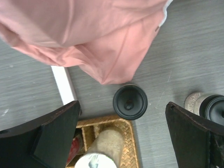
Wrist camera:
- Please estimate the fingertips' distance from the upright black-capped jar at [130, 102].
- ~110 mm
